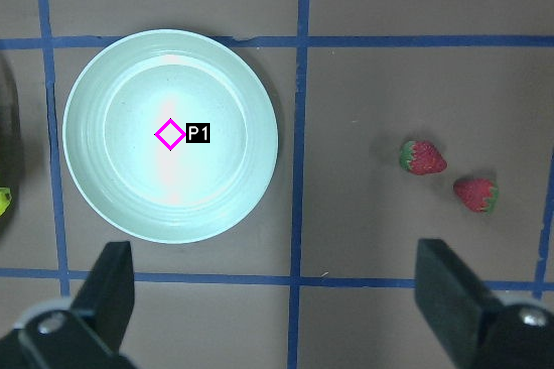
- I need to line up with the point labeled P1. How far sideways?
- 8.3 centimeters to the left
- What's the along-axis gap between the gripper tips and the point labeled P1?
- ~28.3 centimeters
